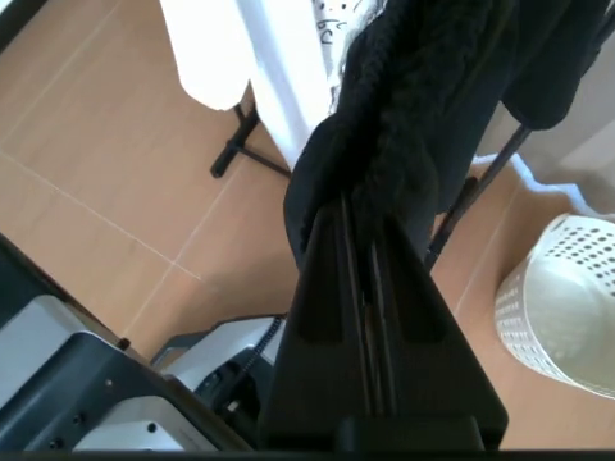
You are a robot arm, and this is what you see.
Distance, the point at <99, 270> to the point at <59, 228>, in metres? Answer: Roughly 0.21 m
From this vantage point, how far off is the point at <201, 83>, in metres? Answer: Roughly 0.66 m
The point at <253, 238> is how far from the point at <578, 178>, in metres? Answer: Roughly 1.01 m
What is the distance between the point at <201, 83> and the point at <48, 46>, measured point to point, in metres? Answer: Roughly 1.35 m
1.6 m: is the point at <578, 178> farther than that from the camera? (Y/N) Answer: N
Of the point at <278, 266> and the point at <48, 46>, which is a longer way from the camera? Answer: The point at <48, 46>
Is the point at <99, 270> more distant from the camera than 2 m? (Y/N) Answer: N
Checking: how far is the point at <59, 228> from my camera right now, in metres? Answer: Roughly 1.40 m
